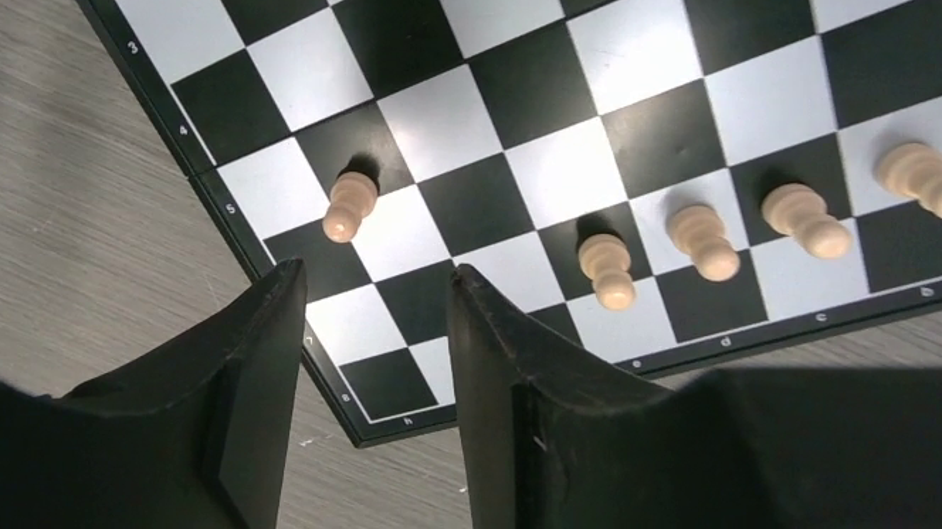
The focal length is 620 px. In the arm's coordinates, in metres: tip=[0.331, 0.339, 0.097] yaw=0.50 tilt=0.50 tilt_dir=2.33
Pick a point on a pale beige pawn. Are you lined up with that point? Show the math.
Pale beige pawn: at (915, 175)
Where the gripper would land: (401, 175)
Gap right in the image ≈ 0.149 m
Gap up in the image ≈ 0.012 m
Image right, in the arm's axes = (cos(yaw), sin(yaw)) = (cos(0.50), sin(0.50)) = (0.878, 0.479)
Image up, in the arm's axes = (-sin(yaw), cos(yaw)) = (-0.479, 0.878)
Move = gap right * image right + gap up * image up = 0.149 * (0.878, 0.479) + 0.012 * (-0.479, 0.878) = (0.125, 0.082) m
Goal = tip + move = (0.331, 0.339) + (0.125, 0.082) = (0.456, 0.421) m
Distance to move = sqrt(0.125^2 + 0.082^2) = 0.149 m
Lined up (within 0.02 m)? 0.149 >= 0.02, so no
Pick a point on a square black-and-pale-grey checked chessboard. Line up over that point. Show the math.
Square black-and-pale-grey checked chessboard: at (606, 36)
Where the gripper would land: (401, 175)
Gap right in the image ≈ 0.061 m
Gap up in the image ≈ 0.047 m
Image right, in the arm's axes = (cos(yaw), sin(yaw)) = (cos(0.50), sin(0.50)) = (0.878, 0.479)
Image up, in the arm's axes = (-sin(yaw), cos(yaw)) = (-0.479, 0.878)
Move = gap right * image right + gap up * image up = 0.061 * (0.878, 0.479) + 0.047 * (-0.479, 0.878) = (0.031, 0.070) m
Goal = tip + move = (0.331, 0.339) + (0.031, 0.070) = (0.362, 0.409) m
Distance to move = sqrt(0.031^2 + 0.070^2) = 0.077 m
Lined up before the move (within 0.02 m)? 0.077 >= 0.02, so no
